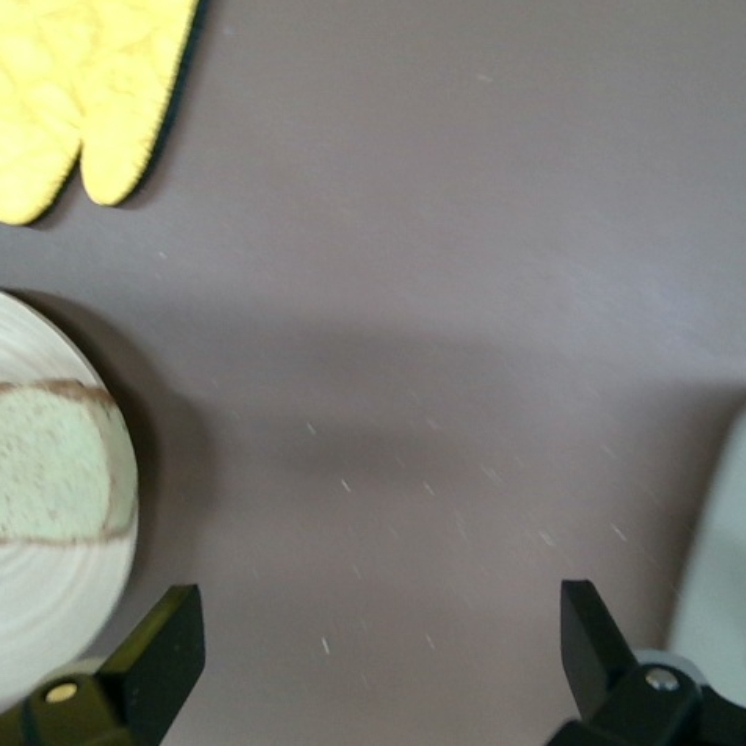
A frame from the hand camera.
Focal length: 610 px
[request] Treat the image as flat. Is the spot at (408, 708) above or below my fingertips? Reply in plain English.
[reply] The spot at (408, 708) appears below the fingertips in the image.
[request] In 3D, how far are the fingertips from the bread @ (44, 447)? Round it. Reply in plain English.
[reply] The Euclidean distance from the gripper fingertips to the bread @ (44, 447) is 32 cm.
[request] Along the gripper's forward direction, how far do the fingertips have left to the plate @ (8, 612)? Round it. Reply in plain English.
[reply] Ignoring sideways offset, the plate @ (8, 612) is ahead of the fingertips along the gripper's pointing direction by 26 cm.
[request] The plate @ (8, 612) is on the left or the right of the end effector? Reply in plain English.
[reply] From the hand's current position, the plate @ (8, 612) is to the left.
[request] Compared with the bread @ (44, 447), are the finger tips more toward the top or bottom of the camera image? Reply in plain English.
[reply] The finger tips are closer to the bottom edge than the bread @ (44, 447).
